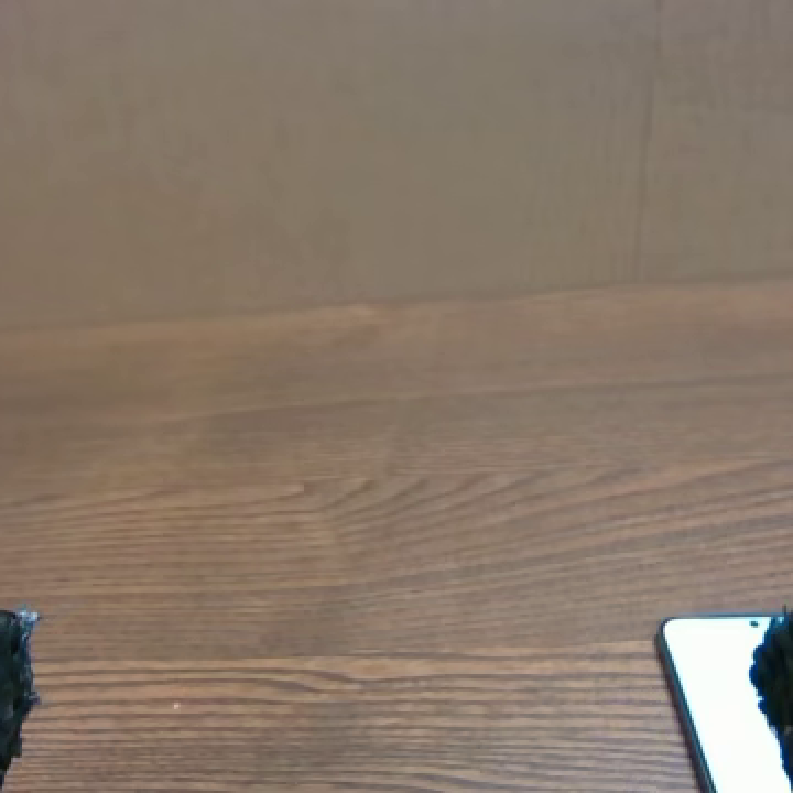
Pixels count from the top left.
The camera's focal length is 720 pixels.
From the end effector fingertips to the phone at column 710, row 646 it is 24.4 cm.
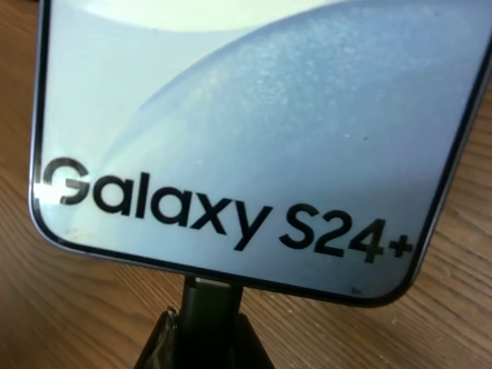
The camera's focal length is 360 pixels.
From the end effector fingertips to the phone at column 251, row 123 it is 5.7 cm.
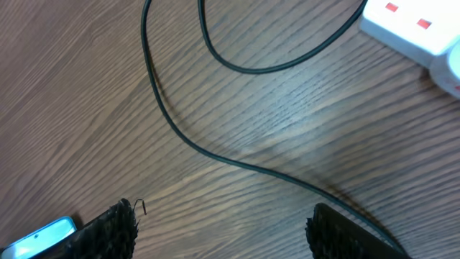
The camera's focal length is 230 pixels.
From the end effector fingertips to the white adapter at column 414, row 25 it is 17.0 cm.
